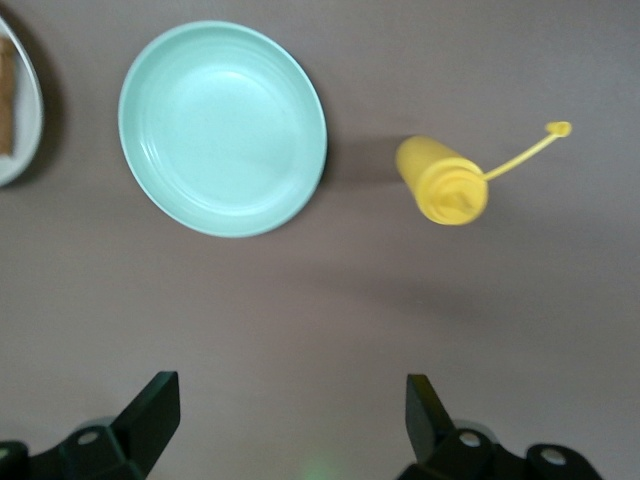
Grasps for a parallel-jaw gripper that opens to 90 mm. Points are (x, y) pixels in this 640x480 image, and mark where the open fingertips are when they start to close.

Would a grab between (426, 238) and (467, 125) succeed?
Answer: Yes

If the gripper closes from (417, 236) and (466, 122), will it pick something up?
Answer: Yes

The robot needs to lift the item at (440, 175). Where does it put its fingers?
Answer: [[418, 225], [491, 144]]

